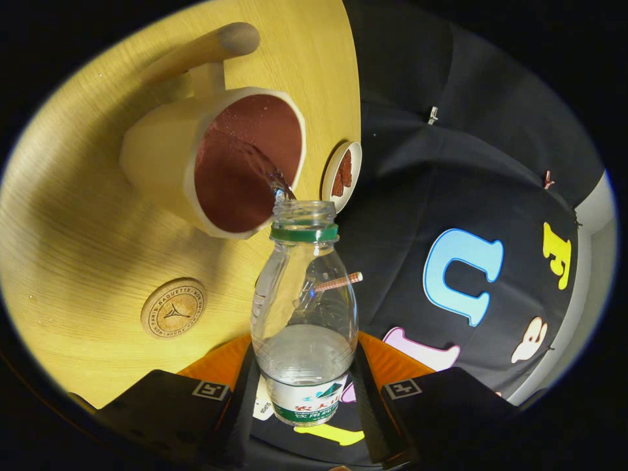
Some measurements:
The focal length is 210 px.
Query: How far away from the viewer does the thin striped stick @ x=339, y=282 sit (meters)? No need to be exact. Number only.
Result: 0.10
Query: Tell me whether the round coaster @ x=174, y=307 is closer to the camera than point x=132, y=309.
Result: No.
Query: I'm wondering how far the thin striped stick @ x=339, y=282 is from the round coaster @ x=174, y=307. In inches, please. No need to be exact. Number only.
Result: 8
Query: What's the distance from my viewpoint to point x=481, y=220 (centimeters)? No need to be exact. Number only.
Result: 59
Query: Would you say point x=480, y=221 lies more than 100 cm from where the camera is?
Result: No.
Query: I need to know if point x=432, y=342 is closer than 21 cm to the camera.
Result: No.
